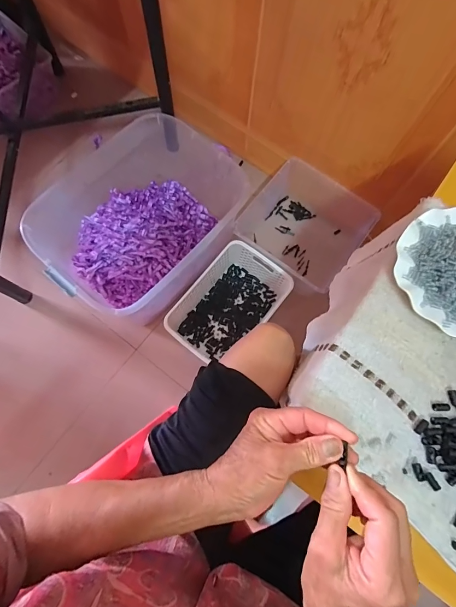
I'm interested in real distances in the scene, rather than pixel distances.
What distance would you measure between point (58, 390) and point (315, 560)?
0.825 meters

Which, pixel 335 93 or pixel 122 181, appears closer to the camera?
pixel 335 93

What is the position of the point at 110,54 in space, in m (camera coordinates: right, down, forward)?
(-0.380, -0.808, 1.067)

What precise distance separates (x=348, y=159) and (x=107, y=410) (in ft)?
2.989

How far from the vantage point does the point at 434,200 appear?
1.567 ft

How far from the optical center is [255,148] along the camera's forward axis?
100.3 cm

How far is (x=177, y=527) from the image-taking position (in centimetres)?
29.3

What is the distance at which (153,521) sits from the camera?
0.288 metres

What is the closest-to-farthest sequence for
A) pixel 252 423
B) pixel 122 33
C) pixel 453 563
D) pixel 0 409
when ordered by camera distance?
pixel 252 423, pixel 453 563, pixel 0 409, pixel 122 33

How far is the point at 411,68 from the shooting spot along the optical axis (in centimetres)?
58.7

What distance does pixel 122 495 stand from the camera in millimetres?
303

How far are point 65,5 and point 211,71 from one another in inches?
18.18

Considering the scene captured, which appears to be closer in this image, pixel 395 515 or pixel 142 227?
pixel 395 515

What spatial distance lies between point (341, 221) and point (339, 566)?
0.935m

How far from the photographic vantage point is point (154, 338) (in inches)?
35.98

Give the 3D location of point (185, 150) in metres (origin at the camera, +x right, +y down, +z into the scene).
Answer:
(-0.132, -0.476, 1.022)

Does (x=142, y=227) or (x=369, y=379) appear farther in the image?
(x=142, y=227)

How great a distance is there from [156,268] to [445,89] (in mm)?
709

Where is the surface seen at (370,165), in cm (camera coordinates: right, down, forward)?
(35.1, -33.9, 80.7)

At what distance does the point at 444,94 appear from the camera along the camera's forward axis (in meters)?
0.586

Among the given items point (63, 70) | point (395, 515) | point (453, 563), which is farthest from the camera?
point (63, 70)

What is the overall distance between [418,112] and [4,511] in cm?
86.2

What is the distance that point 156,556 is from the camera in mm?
329
